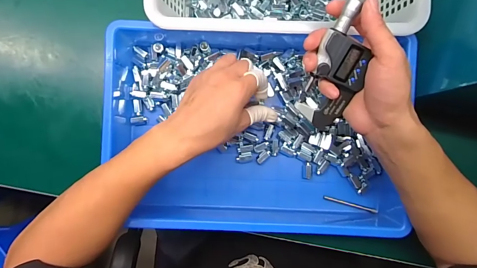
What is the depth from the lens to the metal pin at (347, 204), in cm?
41.9
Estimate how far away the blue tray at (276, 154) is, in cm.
39.5
